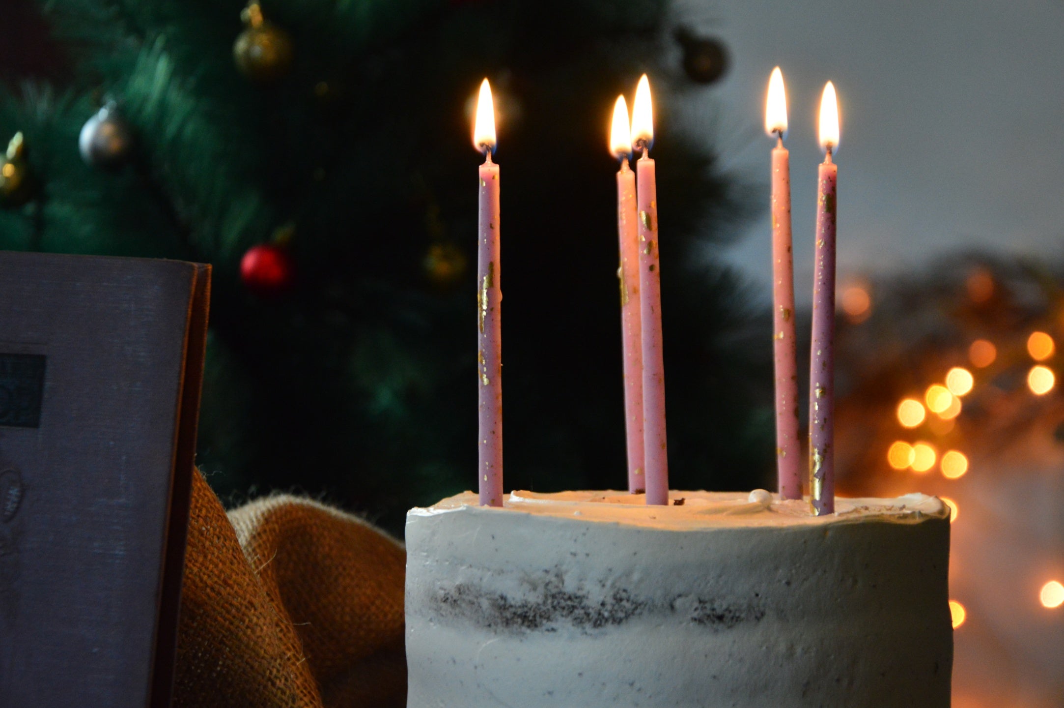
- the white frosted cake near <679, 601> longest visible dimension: 15.5 cm
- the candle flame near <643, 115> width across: 0.7 cm
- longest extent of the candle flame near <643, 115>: 2.4 cm
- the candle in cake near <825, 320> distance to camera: 45.2 cm
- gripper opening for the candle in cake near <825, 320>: 0.6 cm
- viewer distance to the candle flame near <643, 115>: 46.4 cm
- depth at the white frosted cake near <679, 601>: 41.3 cm
